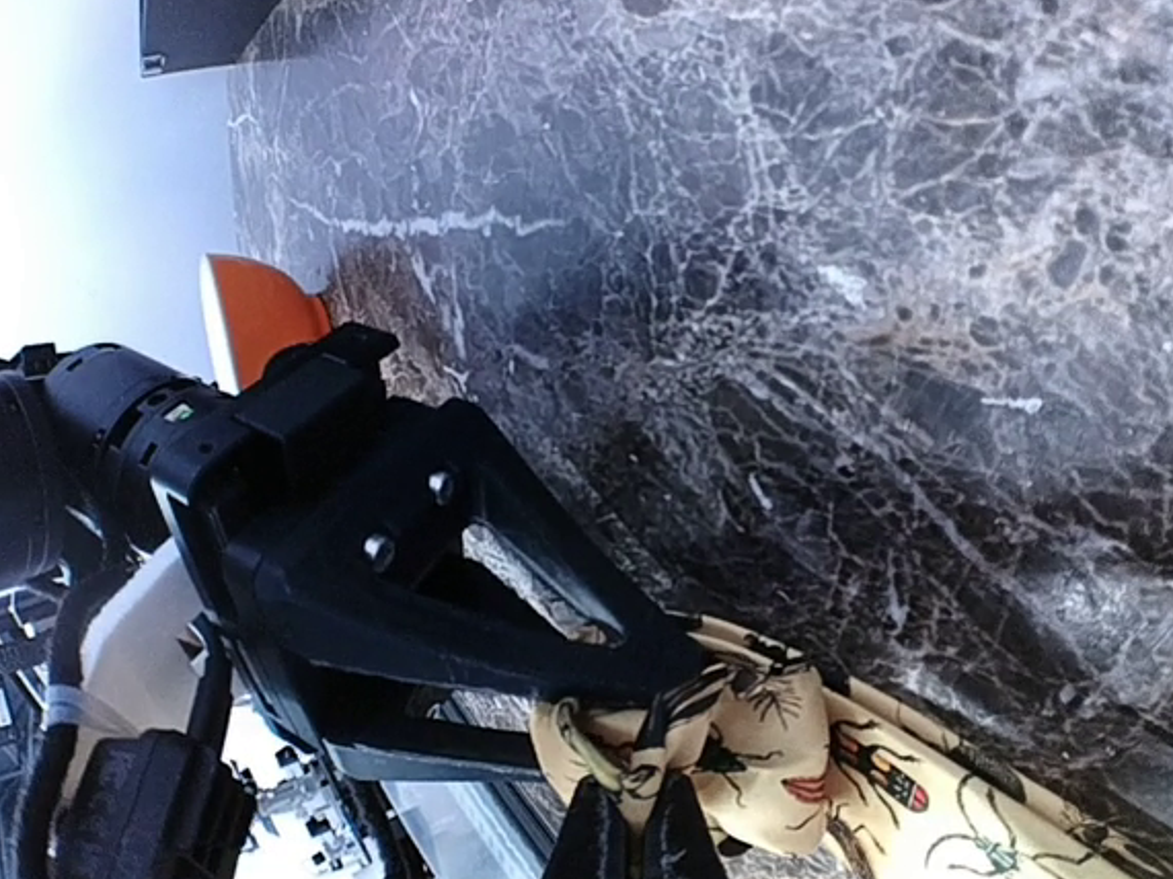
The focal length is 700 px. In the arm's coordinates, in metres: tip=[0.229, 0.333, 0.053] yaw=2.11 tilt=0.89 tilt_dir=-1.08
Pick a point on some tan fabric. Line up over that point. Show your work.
Tan fabric: pixel (966, 851)
Going straight down, the gripper lands at: (721, 746)
Error right in the image ≈ 0.040 m
Error up in the image ≈ -0.001 m
Image right, in the arm's axes = (cos(yaw), sin(yaw)) = (cos(2.11), sin(2.11)) = (-0.513, 0.858)
Image up, in the arm's axes = (-sin(yaw), cos(yaw)) = (-0.858, -0.513)
Move = error right * image right + error up * image up = 0.040 * (-0.513, 0.858) + (-0.001) * (-0.858, -0.513) = (-0.020, 0.035) m
New position = tip + move = (0.229, 0.333) + (-0.020, 0.035) = (0.209, 0.368) m
Length of the move = sqrt((-0.020)^2 + 0.035^2) = 0.040 m
Lined up before moving (within 0.02 m)? 0.040 >= 0.02, so no
